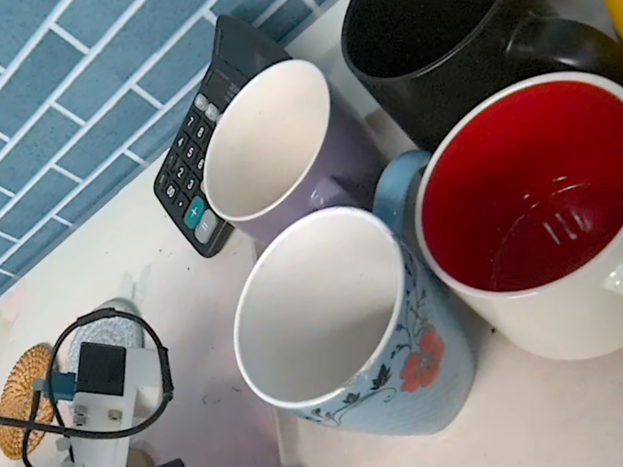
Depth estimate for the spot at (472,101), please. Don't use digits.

Thirty centimetres.

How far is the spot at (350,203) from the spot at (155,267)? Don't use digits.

Twenty-five centimetres.

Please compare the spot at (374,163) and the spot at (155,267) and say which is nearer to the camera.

The spot at (374,163).

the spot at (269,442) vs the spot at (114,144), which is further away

The spot at (114,144).

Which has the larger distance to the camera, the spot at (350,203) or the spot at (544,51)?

The spot at (350,203).

